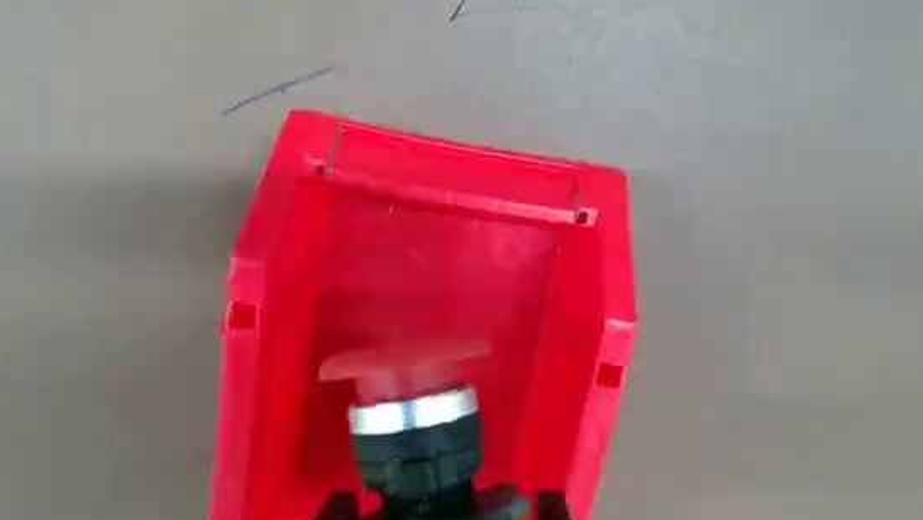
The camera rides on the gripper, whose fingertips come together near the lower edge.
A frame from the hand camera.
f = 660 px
offset from gripper axis to the red box @ 256,370: left by 6 centimeters, then up by 3 centimeters
Own-frame vertical gripper shift toward the dark red-capped bottle @ 417,419: up
approach-axis distance from the fingertips to the red box @ 256,370: 3 centimeters
